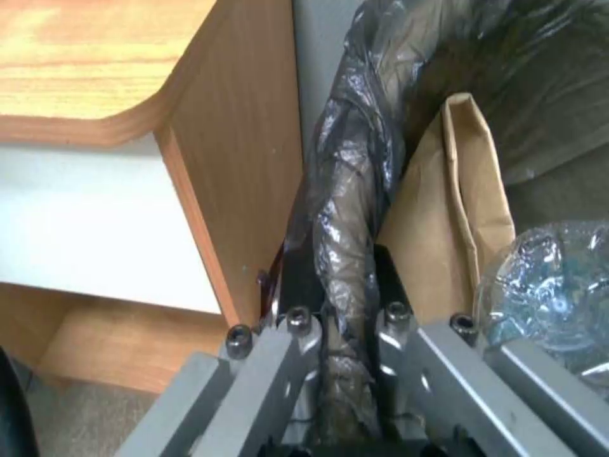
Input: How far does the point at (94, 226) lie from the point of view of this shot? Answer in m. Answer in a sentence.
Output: From where the picture was taken, the point at (94, 226) is about 0.269 m away.
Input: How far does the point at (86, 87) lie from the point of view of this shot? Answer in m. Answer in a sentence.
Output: From where the picture was taken, the point at (86, 87) is about 0.183 m away.
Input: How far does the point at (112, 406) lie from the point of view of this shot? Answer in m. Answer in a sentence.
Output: From where the picture was taken, the point at (112, 406) is about 0.582 m away.
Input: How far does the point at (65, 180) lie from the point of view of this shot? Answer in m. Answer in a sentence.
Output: From where the picture was taken, the point at (65, 180) is about 0.237 m away.
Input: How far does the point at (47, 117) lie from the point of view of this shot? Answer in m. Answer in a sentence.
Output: From where the picture was taken, the point at (47, 117) is about 0.174 m away.
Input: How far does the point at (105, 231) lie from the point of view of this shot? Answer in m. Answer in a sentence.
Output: From where the picture was taken, the point at (105, 231) is about 0.271 m away.
